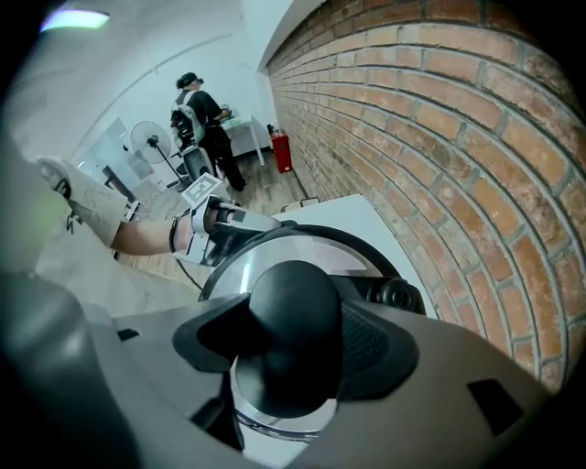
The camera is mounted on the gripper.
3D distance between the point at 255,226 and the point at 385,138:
0.411m
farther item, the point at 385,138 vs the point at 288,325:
the point at 385,138
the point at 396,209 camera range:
0.350m
